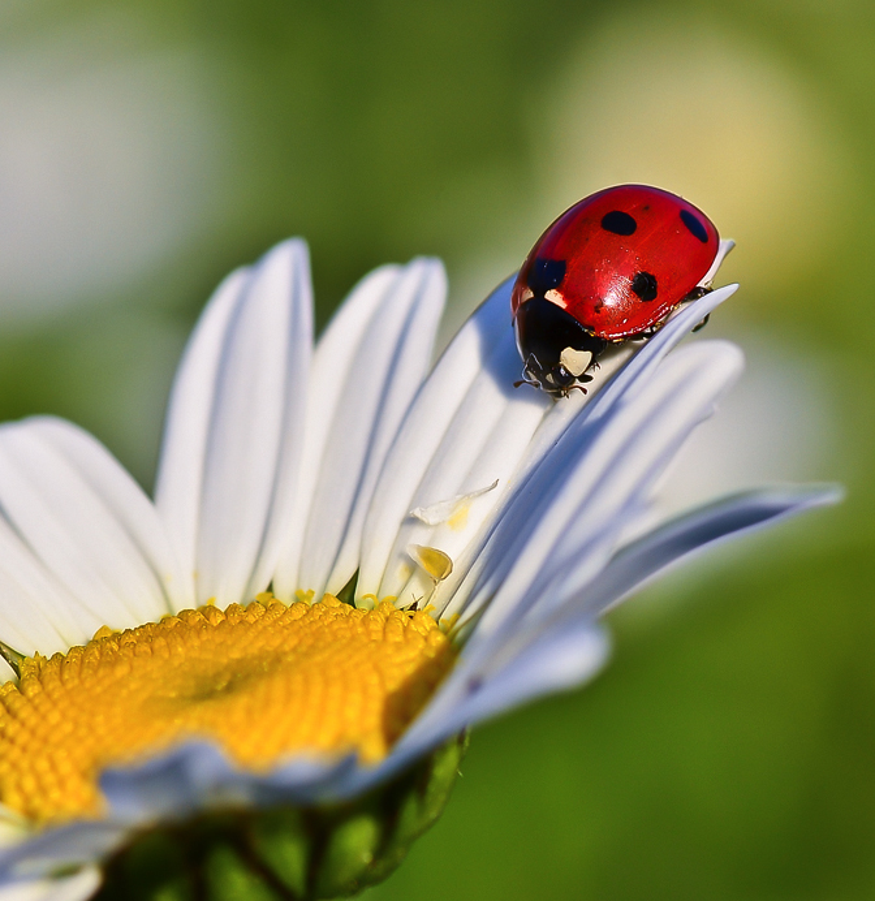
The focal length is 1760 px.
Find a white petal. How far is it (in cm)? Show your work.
Position in the image: (238, 426)
Opposite edges: (210, 598), (275, 249)
Apparent size = sqrt((275 - 210)^2 + (598 - 249)^2) = 355 px
Actual size: about 1.1 cm
Depth = focal length * actual size / apparent size = 1760 * 1.1 / 355 = 5.5 cm
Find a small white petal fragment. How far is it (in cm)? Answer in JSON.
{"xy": [451, 508], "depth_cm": 5.1}
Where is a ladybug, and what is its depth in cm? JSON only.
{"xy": [607, 279], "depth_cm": 5.1}
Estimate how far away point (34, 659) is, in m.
0.05
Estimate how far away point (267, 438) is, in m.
0.06
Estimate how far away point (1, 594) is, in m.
0.05
